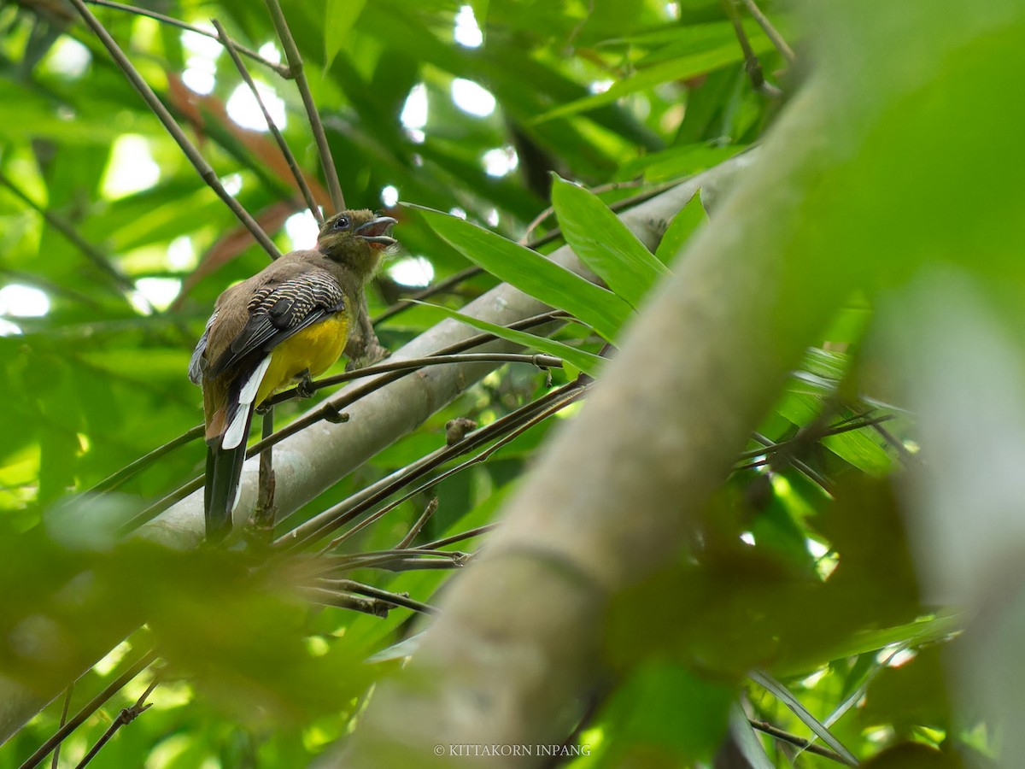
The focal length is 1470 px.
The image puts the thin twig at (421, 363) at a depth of 31.4 in.
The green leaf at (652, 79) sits 43.9 in from the camera.
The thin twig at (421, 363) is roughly 0.2 in across.
